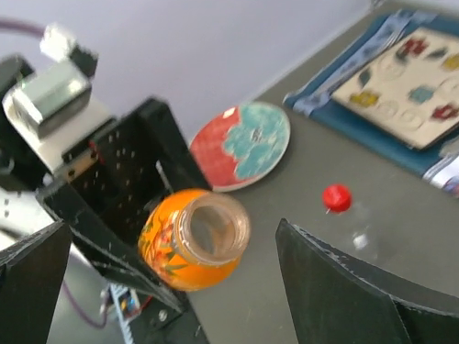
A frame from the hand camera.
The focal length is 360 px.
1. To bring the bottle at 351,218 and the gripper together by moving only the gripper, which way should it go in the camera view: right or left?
right
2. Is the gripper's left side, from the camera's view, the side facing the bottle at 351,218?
no
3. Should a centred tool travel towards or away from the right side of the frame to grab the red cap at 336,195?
towards
